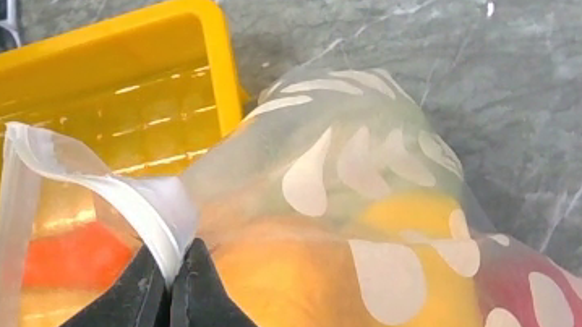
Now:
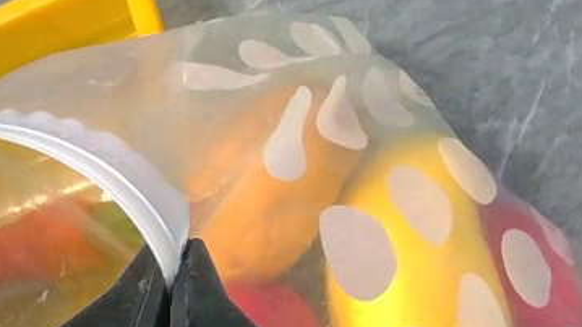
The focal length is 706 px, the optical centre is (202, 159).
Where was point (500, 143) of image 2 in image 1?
[547, 214]
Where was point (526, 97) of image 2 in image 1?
[577, 173]
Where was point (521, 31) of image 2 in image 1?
[579, 109]
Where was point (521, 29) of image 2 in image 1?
[579, 108]
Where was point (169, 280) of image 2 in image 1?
on the gripper
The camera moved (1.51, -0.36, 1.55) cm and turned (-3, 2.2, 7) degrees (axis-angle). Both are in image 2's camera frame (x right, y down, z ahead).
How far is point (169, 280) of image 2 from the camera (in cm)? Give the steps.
Same point in image 1: it moves with the camera, so can't triangulate
Estimated depth ≈ 11.6 cm
